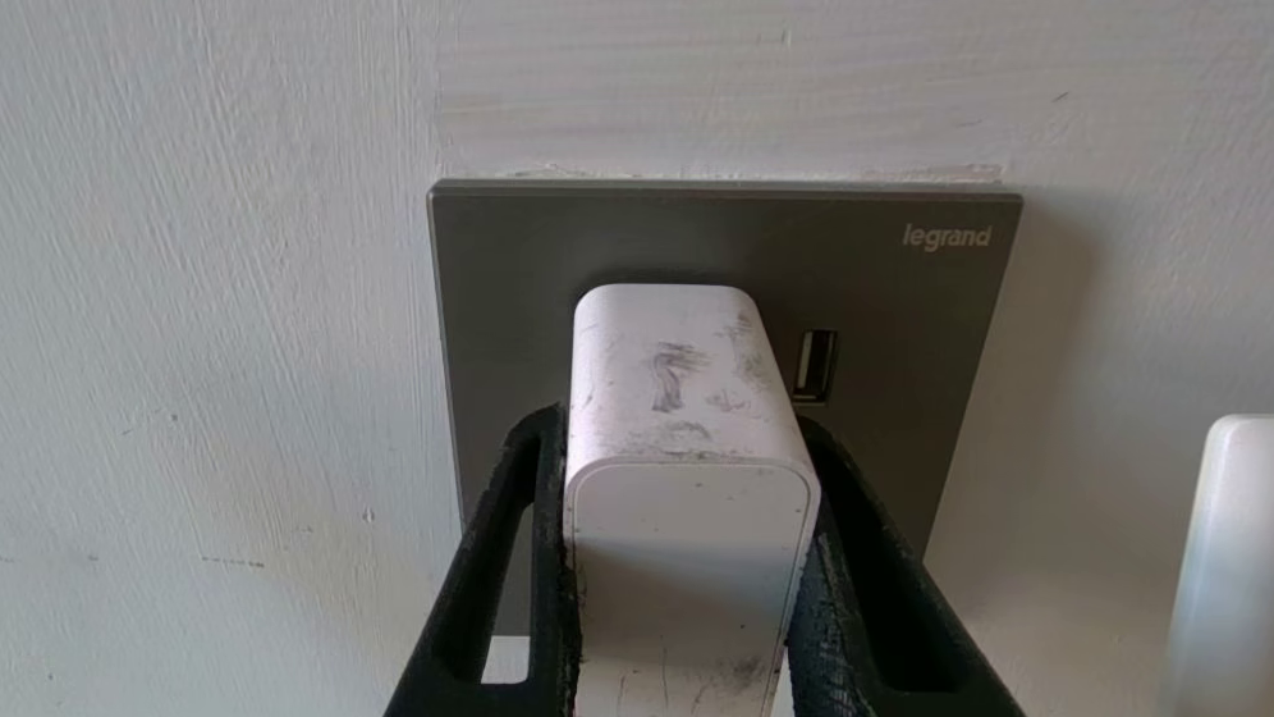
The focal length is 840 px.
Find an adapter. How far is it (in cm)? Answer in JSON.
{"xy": [690, 514], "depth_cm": 9.7}
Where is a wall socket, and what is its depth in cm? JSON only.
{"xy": [879, 283], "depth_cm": 13.1}
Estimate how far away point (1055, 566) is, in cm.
16.8
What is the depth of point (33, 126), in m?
0.130
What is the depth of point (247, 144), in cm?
13.0
